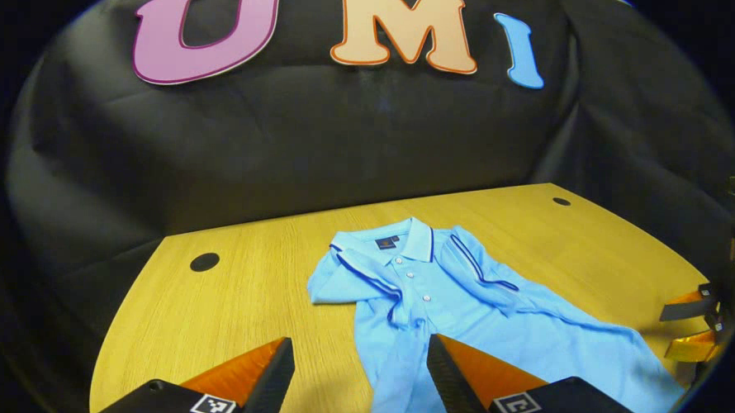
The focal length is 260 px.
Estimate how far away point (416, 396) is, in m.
0.177
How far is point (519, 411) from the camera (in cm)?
5.5
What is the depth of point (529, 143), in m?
0.576
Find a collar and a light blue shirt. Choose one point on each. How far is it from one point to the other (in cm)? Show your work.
Collar: pixel (351, 240), depth ≈ 40.7 cm
Light blue shirt: pixel (429, 288), depth ≈ 30.9 cm
Offset in the image plane ≈ 11.7 cm
Depth offset = 40.7 - 30.9 = 9.8 cm
Distance = √(offset in the image plane² + depth offset²) = √(11.7² + 9.8²) = 15.3 cm
